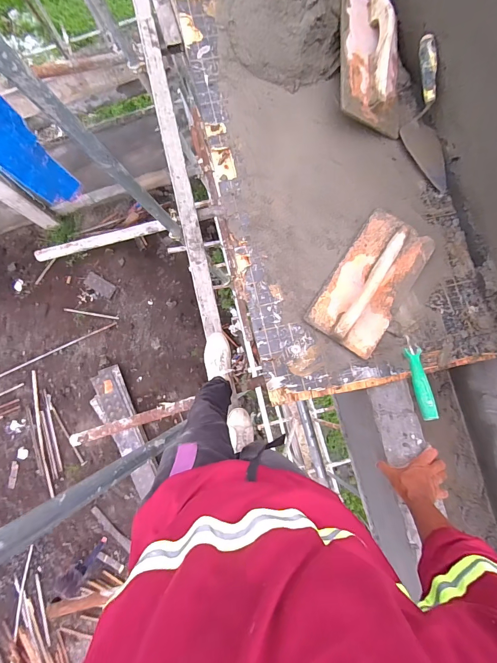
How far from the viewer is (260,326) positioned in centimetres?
71.0

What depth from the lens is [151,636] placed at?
0.799ft

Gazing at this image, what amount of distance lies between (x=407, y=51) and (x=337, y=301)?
2.055 ft

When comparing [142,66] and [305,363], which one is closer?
[305,363]

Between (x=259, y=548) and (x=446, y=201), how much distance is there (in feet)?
2.50

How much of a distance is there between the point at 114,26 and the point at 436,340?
172.6cm

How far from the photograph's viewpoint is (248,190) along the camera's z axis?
72.5 cm

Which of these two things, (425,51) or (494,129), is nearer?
(494,129)

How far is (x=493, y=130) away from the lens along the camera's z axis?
0.61 meters

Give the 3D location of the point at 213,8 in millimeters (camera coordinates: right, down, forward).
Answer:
(-77, -725, 752)

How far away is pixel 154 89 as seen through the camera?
58.63 inches

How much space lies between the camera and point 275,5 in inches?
27.16

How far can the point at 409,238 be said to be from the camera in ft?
2.28

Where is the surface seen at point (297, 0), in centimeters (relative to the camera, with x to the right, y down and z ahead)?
(9.9, -66.6, 67.5)

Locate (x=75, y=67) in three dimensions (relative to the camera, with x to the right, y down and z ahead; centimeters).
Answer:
(-80.4, -122.3, 155.7)

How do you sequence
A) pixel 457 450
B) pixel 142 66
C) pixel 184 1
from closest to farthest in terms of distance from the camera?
pixel 184 1 < pixel 457 450 < pixel 142 66

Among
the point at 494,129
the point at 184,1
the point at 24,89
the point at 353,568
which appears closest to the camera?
the point at 353,568

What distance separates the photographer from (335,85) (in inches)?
29.38

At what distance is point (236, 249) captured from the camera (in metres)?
0.72

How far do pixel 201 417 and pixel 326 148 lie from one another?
70.0 cm

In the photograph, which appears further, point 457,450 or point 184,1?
point 457,450

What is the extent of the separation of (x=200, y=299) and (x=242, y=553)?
45.58 inches

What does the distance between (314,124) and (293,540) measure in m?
0.79
